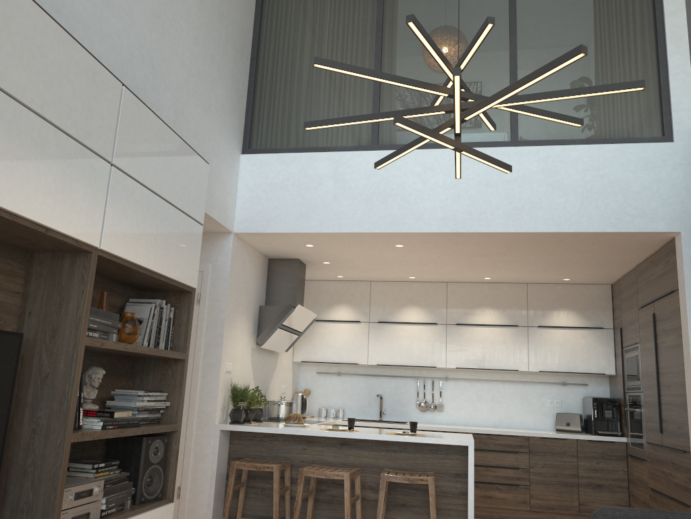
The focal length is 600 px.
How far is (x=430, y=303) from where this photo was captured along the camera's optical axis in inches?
262

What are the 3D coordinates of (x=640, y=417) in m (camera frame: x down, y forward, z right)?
(1.60, 6.09, 3.00)

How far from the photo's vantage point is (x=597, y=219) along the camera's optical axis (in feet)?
14.7

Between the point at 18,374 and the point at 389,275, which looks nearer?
the point at 18,374

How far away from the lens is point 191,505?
15.0 feet

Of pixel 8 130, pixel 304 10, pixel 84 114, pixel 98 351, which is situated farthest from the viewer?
pixel 304 10

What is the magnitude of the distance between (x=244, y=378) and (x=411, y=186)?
2228 mm

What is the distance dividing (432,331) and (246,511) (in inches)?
111

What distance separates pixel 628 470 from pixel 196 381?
4.11 metres

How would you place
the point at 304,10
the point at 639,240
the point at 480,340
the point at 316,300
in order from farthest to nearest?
the point at 316,300 → the point at 480,340 → the point at 304,10 → the point at 639,240

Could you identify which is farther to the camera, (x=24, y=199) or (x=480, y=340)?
(x=480, y=340)

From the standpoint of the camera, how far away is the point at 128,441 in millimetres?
3145

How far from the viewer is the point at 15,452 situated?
2434 millimetres

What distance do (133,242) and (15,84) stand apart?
0.94 metres

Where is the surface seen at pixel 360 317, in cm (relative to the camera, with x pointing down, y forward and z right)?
(66, 677, 17)

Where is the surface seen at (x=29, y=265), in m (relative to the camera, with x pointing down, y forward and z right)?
(0.03, 2.62, -1.38)

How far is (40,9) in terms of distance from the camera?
7.26 ft

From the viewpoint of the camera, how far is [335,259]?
5.85m

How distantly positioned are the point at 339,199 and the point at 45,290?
271 cm

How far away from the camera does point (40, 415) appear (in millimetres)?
2448

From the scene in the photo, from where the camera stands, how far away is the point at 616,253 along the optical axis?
5057 millimetres

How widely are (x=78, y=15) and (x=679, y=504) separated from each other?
4.99m

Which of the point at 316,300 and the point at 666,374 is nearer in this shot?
the point at 666,374
